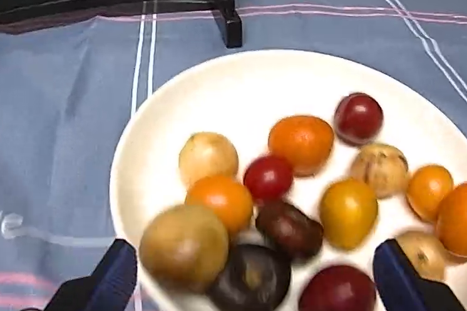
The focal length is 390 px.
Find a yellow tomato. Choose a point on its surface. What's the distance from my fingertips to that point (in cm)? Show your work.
Where the fingertips would meet: pixel (252, 242), depth ≈ 13.1 cm
Yellow tomato: pixel (349, 213), depth ≈ 20.9 cm
Ahead = object depth - fingertip depth = 20.9 - 13.1 = 7.8 cm
Right of the fingertips ≈ 5.4 cm
Down from the fingertips ≈ 0.5 cm
Distance = √(ahead² + right² + down²) = √(7.8² + 5.4² + 0.5²) = 9.5 cm
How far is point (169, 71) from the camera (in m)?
0.345
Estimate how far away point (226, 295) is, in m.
0.176
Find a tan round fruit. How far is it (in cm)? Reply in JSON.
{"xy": [185, 247], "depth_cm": 16.3}
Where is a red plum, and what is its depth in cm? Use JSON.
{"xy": [337, 300], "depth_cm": 16.6}
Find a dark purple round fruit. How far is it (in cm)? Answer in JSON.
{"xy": [251, 281], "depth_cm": 18.1}
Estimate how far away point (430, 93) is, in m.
0.340
